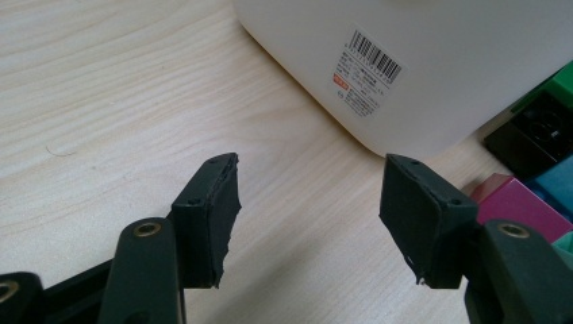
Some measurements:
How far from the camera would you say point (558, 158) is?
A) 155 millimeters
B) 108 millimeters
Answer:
A)
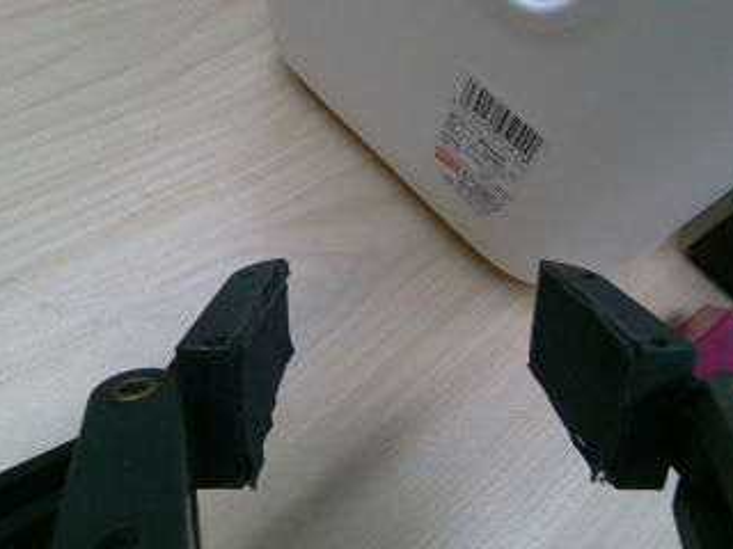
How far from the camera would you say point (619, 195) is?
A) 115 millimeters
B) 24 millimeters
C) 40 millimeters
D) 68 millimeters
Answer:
A)
